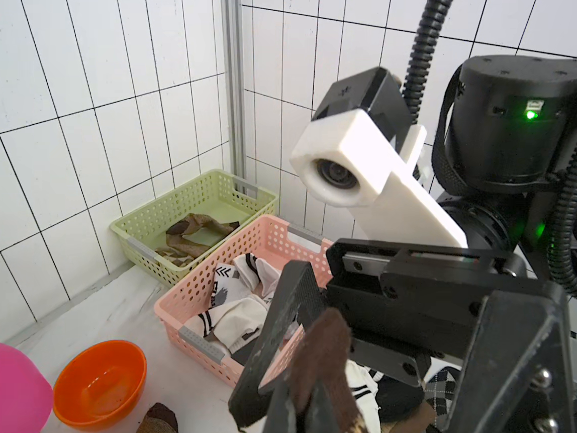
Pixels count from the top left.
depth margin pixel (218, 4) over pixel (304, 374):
616 mm
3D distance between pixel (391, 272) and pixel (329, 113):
69 mm
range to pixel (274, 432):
73 mm
